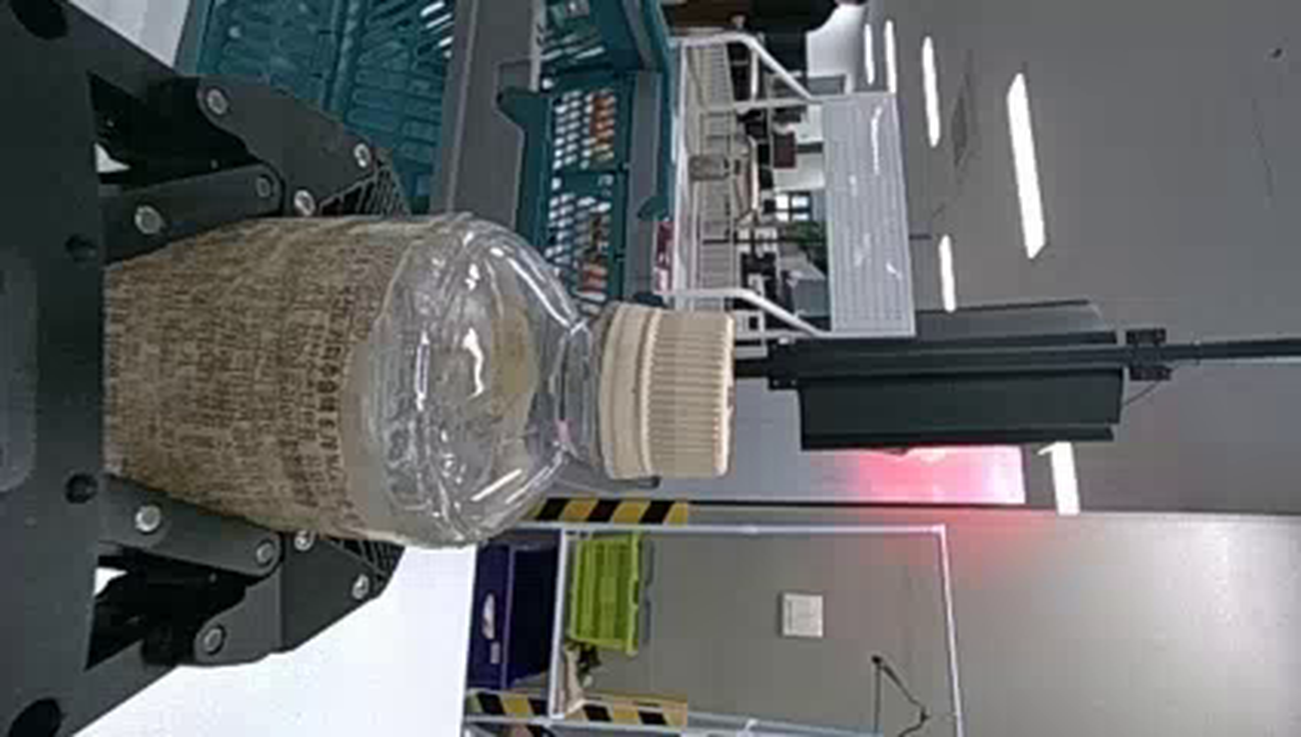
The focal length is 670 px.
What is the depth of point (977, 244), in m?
5.44
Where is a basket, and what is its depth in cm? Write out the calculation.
Location: (602, 591)
Edge pixels: (604, 538), (604, 646)
Size in the image = 646 - 538 = 108 px
Physical size ≈ 30.2 cm
Distance from the camera = focal length * physical size / size in the image = 670 * 30.2 / 108 = 187.4 cm
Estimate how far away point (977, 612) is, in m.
2.04
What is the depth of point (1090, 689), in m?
1.92
